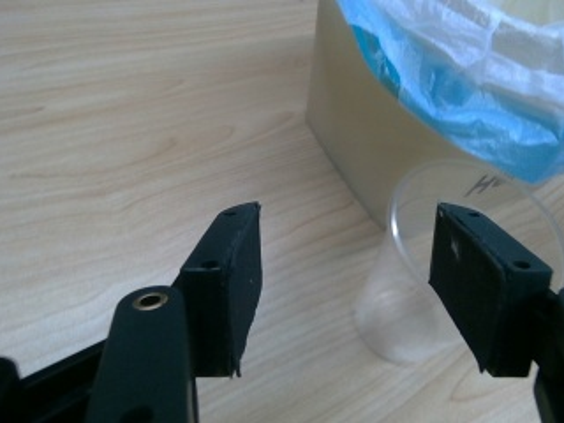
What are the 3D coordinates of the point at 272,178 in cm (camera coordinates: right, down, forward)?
(-0.6, -2.2, 26.2)

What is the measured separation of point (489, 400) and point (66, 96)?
335 millimetres

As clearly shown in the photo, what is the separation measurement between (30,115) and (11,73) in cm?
5.0

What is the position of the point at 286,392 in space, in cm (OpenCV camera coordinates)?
(0.2, 8.8, 18.6)

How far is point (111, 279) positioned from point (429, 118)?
0.177 m

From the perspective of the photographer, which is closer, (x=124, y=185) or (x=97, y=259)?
(x=97, y=259)

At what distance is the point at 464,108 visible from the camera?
13.2cm

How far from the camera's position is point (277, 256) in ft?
0.748

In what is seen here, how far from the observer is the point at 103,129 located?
27.2 cm

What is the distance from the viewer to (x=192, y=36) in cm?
34.7

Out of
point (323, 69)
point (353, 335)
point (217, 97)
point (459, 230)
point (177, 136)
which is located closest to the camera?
point (459, 230)

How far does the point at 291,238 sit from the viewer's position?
237 millimetres

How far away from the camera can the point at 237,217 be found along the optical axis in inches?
3.74

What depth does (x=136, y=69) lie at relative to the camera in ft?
1.024

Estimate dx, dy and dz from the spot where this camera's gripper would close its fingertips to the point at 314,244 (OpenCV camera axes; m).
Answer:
(0.002, 0.013, 0.123)

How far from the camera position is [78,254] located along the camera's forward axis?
21.7 cm

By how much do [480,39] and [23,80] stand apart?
30.7cm

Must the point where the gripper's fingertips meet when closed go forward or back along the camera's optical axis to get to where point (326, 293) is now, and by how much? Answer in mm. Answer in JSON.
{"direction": "forward", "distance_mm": 105}

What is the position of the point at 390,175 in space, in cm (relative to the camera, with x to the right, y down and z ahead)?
(6.3, -2.1, 21.6)

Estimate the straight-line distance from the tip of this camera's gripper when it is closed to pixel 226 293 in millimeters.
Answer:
49

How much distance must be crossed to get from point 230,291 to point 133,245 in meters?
0.167

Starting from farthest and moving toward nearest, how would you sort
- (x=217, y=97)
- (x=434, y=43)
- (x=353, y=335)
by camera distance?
1. (x=217, y=97)
2. (x=353, y=335)
3. (x=434, y=43)

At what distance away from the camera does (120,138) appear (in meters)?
0.269

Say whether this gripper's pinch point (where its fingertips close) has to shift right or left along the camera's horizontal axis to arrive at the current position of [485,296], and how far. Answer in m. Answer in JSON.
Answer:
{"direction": "right", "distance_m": 0.023}

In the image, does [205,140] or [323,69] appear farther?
[205,140]

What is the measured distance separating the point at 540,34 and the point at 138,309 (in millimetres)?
147

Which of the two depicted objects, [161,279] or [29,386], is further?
[161,279]
